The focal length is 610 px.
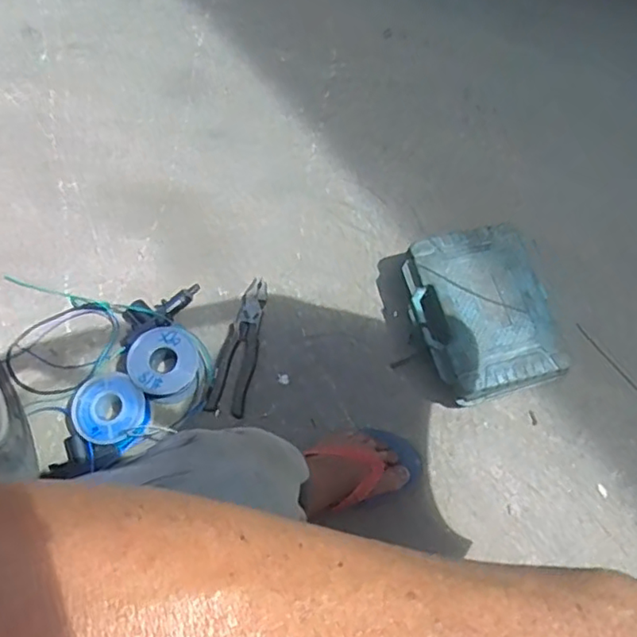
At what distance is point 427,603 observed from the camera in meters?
0.15

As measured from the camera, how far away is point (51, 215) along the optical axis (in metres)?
1.00

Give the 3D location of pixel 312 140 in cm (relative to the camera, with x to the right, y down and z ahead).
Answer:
(-1.0, -30.5, 103.6)

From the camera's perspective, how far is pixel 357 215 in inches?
38.88

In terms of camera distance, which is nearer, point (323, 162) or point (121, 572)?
point (121, 572)

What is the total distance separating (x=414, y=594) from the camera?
0.15 metres

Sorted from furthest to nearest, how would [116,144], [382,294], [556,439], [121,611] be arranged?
[116,144]
[382,294]
[556,439]
[121,611]

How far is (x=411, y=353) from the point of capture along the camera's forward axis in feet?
2.91

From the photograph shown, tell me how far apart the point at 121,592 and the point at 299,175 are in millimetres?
914

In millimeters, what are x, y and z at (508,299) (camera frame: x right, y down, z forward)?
(272, -27, 865)

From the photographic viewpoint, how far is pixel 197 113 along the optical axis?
106.8 centimetres

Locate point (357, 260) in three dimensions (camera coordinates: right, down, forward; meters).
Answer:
(0.062, -0.091, 0.962)

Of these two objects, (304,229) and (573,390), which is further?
(304,229)

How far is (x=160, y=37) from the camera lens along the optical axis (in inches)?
44.73

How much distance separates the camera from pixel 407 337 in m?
0.90

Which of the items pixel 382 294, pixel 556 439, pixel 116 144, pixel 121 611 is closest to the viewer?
pixel 121 611

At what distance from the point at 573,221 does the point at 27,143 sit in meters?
0.93

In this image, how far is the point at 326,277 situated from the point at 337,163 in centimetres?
21.0

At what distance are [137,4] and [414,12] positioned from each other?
529 mm

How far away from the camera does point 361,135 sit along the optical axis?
1043 mm

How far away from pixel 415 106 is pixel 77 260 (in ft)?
2.06

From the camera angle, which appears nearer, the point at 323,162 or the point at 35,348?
the point at 35,348

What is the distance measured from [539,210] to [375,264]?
28.5 centimetres
